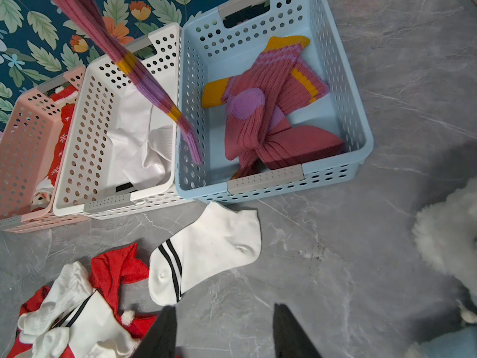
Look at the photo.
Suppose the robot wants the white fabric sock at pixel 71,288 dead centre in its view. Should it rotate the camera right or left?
left

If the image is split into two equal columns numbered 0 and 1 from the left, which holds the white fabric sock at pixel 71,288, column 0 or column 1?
column 0

